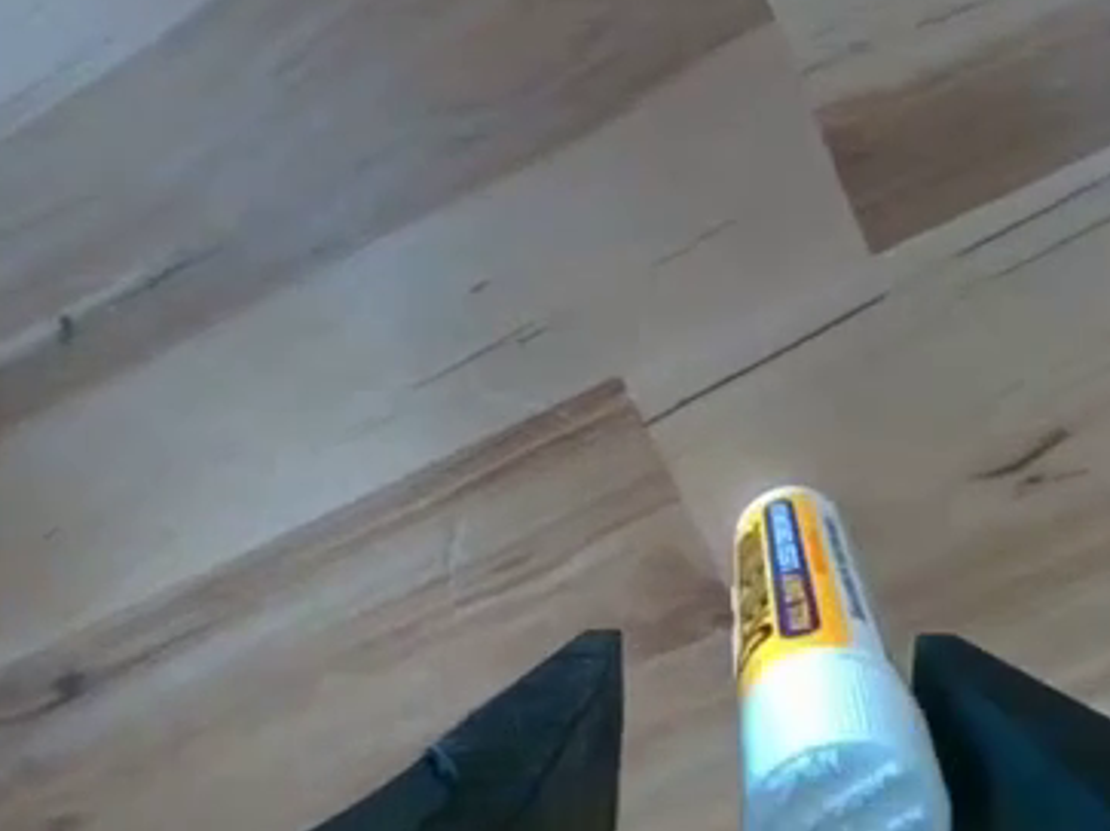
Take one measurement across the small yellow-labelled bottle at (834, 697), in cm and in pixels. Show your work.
Actual size ≈ 1.6 cm
Endpoints: (740, 702), (908, 694)
Apparent size = sqrt((908 - 740)^2 + (702 - 694)^2) = 168 px
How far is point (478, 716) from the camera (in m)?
0.08
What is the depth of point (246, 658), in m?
0.16
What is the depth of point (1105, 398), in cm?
14.5
